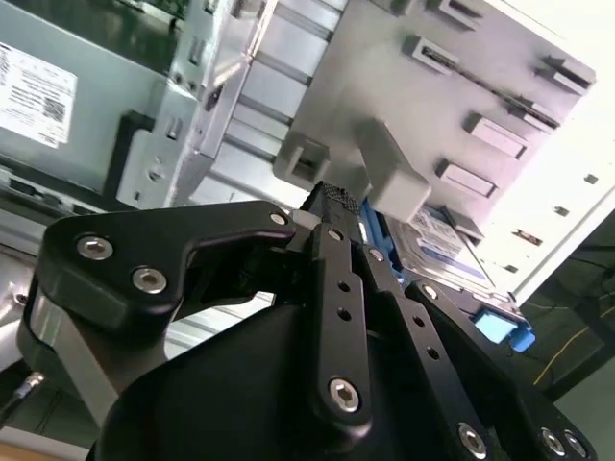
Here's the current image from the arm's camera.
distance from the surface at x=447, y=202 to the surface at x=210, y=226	0.329 m
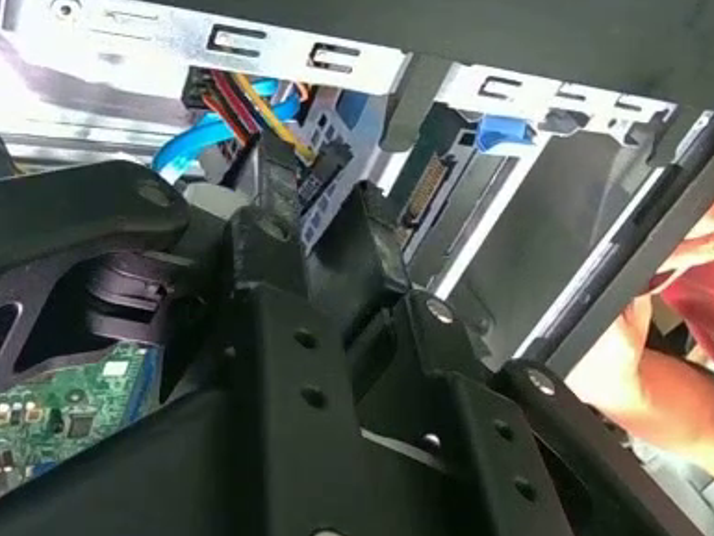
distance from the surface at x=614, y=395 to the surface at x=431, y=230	0.484 m
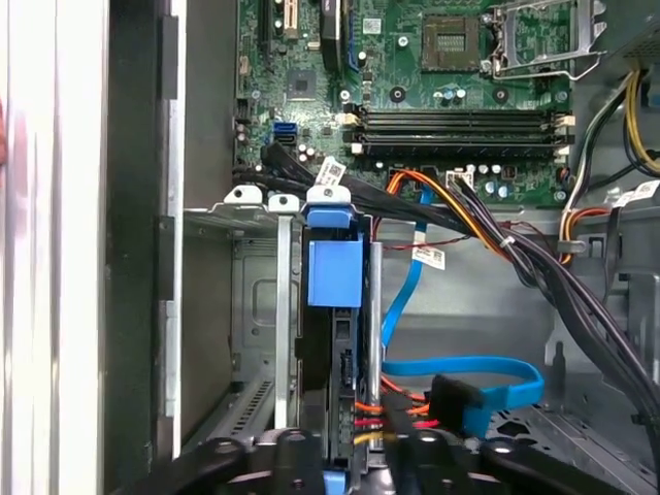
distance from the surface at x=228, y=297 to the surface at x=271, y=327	0.041 m
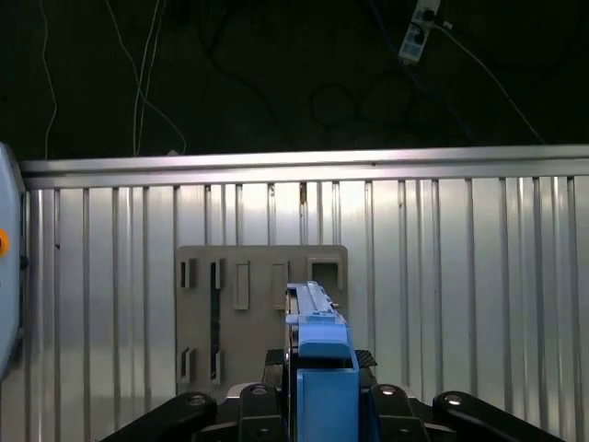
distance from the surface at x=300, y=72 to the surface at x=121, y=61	0.674 m
